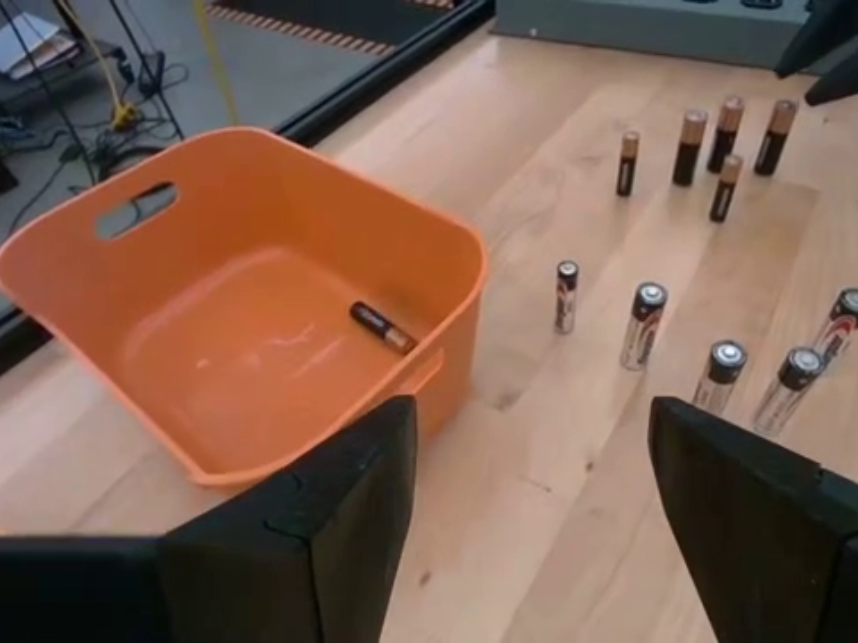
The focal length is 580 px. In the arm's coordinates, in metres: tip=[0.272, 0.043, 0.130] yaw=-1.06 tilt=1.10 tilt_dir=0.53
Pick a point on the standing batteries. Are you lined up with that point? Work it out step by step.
Standing batteries: pixel (696, 145)
Where the gripper would land if lowered straight down: (532, 639)
Gap right in the image ≈ 0.117 m
Gap up in the image ≈ 0.274 m
Image right, in the arm's axes = (cos(yaw), sin(yaw)) = (cos(-1.06), sin(-1.06)) = (0.489, -0.872)
Image up, in the arm's axes = (-sin(yaw), cos(yaw)) = (0.872, 0.489)
Move = gap right × image right + gap up × image up = 0.117 × (0.489, -0.872) + 0.274 × (0.872, 0.489) = (0.296, 0.032) m
Target = tip + move = (0.272, 0.043) + (0.296, 0.032) = (0.568, 0.075) m
Length of the move = √(0.296² + 0.032²) = 0.298 m
Lined up (within 0.02 m)? 0.298 ≥ 0.02, so no
